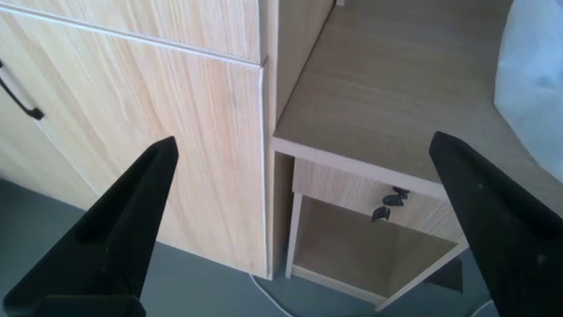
1. Work out how far the surface at (361,141) is from the camera's viewpoint.
Relative to the camera, the surface at (361,141) sits at a depth of 417 mm.
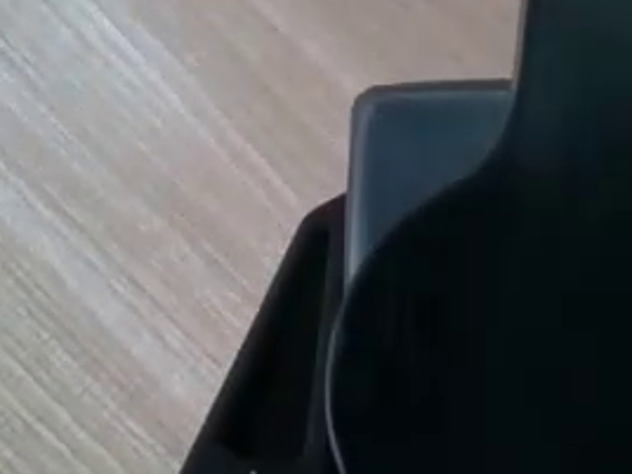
2. Work out how far the surface at (350,31) is from the camera's viewpoint.
Relative to the camera, the surface at (350,31) sits at a depth of 336 mm.
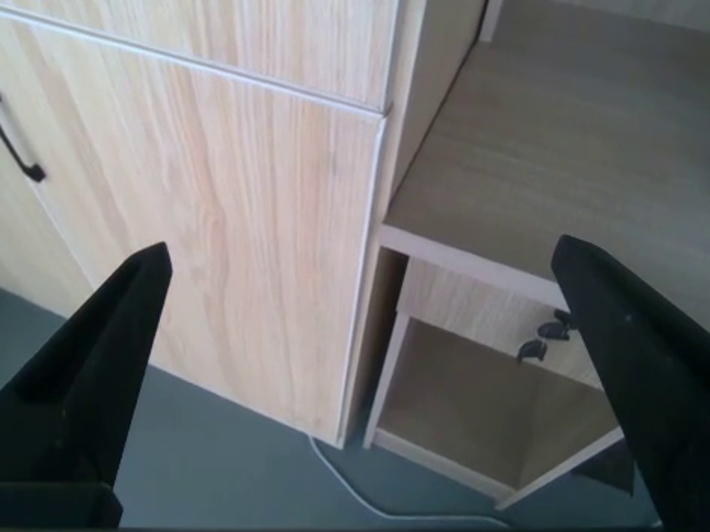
3. Work out how far the surface at (424,511) is from the camera's viewpoint.
Relative to the camera, the surface at (424,511) sits at a depth of 948 mm.
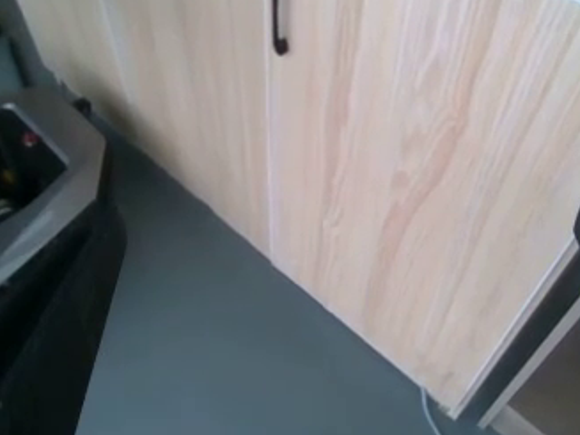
4. Work out how far the surface at (572,366) is from the camera's viewpoint.
Relative to the camera, the surface at (572,366) sits at a depth of 998 mm.
